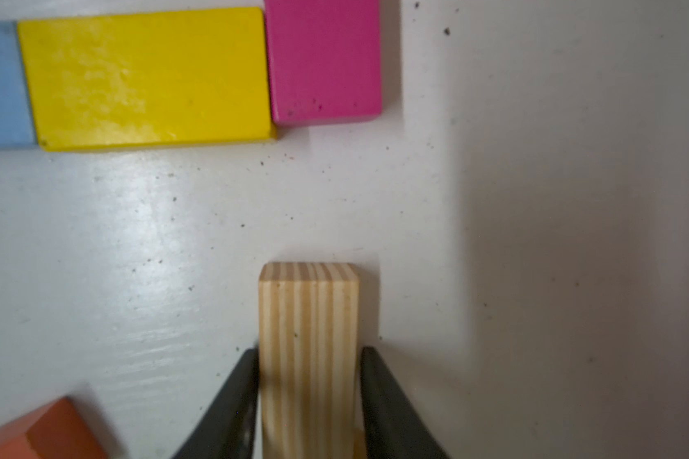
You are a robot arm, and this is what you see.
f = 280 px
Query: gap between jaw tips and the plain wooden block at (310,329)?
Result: The distance separating the plain wooden block at (310,329) from the fingertips is 0.024 meters.
